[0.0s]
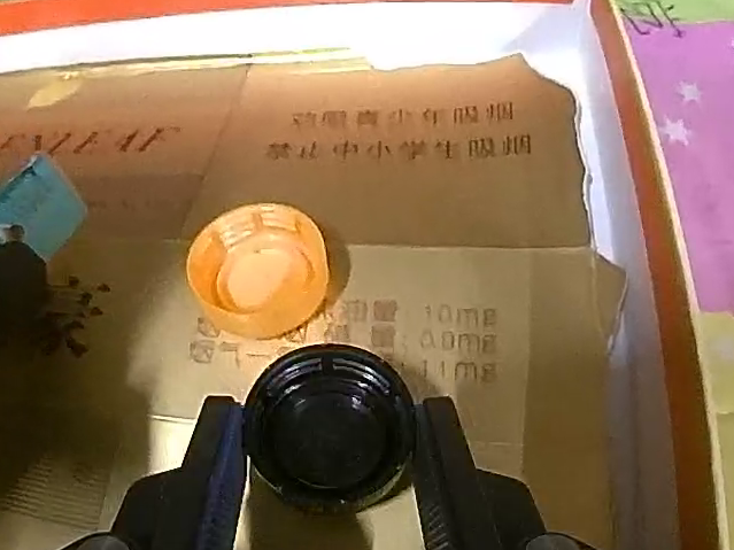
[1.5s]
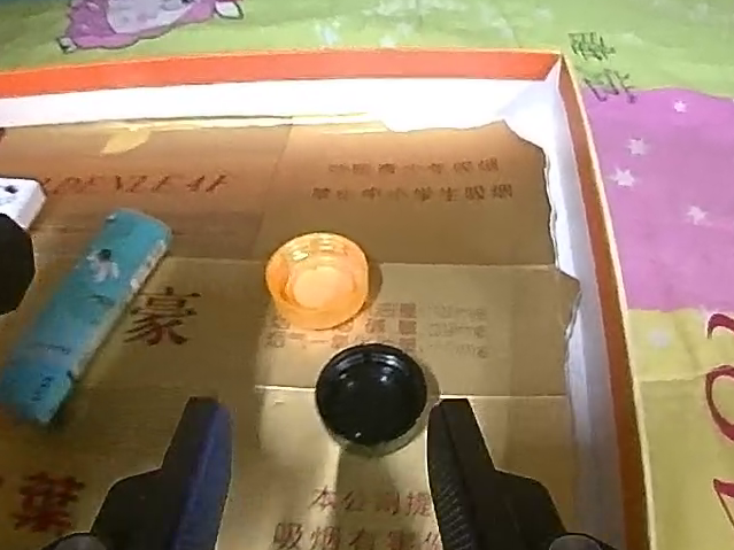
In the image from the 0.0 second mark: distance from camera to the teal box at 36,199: 166 mm.
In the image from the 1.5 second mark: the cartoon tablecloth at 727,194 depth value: 248 mm.
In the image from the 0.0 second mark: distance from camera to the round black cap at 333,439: 117 mm.
